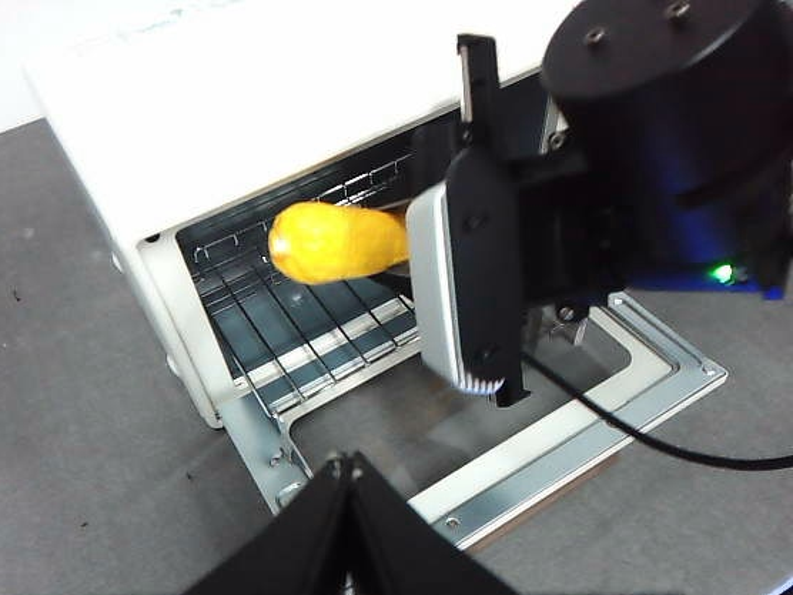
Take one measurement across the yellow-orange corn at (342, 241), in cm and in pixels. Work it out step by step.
Real size ≈ 3.7 cm
Opposite edges: (338, 280), (346, 205)
Size in the image = √((346 - 338)² + (280 - 205)²) = 75 px
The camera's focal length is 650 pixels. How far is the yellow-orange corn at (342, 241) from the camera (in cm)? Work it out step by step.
Depth = focal length · real size / size in the image = 650 · 3.7 / 75 = 32.1 cm
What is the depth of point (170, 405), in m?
0.484
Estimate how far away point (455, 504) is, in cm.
37.2
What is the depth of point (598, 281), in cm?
23.3
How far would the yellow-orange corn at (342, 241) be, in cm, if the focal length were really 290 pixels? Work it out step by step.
Depth = focal length · real size / size in the image = 290 · 3.7 / 75 = 14.3 cm
